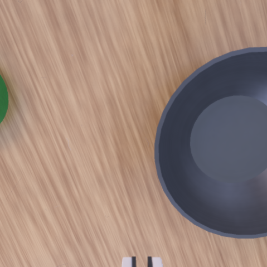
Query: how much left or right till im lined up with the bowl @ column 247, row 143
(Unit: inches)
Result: It's 3.5 inches right.
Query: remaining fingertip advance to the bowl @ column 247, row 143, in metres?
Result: The bowl @ column 247, row 143 is 0.097 metres ahead.
